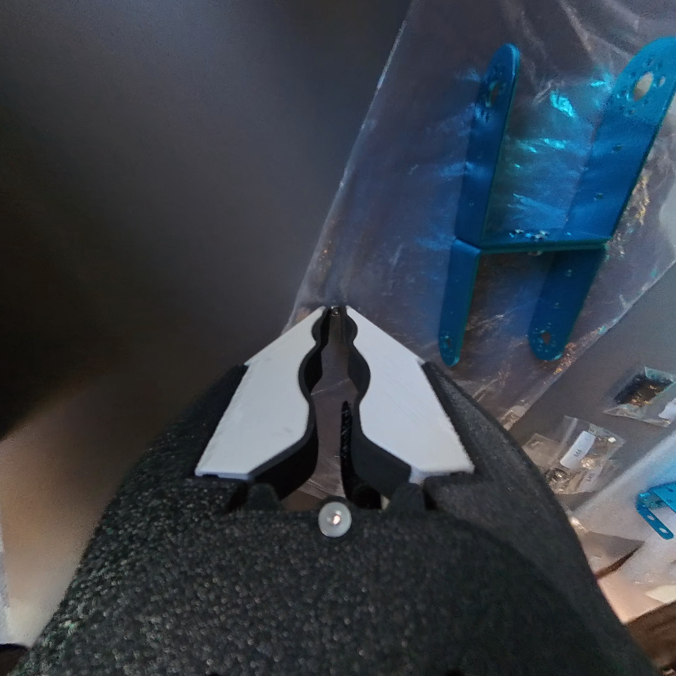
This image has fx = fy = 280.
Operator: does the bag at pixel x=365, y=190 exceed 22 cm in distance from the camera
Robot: no
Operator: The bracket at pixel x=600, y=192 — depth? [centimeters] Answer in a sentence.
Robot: Seen from the camera, the bracket at pixel x=600, y=192 lies at a depth of 12 cm.
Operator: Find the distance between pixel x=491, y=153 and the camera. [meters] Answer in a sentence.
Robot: The distance from the camera to pixel x=491, y=153 is 0.11 m.
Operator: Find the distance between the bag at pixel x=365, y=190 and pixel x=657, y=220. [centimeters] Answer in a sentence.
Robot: The straight-line distance between the bag at pixel x=365, y=190 and pixel x=657, y=220 is 14 cm.
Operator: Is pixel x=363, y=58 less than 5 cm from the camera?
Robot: no
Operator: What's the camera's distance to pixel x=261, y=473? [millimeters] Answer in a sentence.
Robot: Looking through the camera, pixel x=261, y=473 is about 63 mm away.
